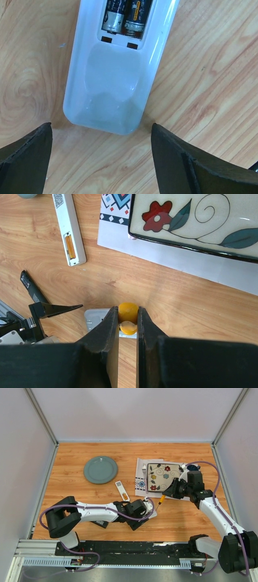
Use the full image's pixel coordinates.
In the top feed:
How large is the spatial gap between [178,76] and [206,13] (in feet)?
0.128

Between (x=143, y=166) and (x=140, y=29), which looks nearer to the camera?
(x=140, y=29)

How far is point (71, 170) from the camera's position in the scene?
6.45 inches

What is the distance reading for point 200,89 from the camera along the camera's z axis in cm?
14.5

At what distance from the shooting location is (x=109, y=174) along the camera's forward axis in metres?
0.167

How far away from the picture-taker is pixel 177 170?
101 millimetres

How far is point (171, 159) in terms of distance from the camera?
10.9 cm

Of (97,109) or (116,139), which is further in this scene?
(116,139)

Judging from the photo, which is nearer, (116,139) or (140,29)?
(140,29)

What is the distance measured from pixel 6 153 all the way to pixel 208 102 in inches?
4.86

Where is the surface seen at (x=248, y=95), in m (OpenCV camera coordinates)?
(0.076, -0.001, 0.149)

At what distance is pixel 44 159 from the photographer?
122mm

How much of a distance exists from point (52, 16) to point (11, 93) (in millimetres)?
59

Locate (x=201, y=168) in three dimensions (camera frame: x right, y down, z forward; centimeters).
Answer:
(2.6, 2.6, 8.2)

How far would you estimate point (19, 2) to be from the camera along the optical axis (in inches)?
4.72

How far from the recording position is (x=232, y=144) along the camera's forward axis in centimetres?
16.2

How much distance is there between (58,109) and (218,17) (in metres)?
0.114

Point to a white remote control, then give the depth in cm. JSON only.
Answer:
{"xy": [115, 75], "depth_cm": 12.3}
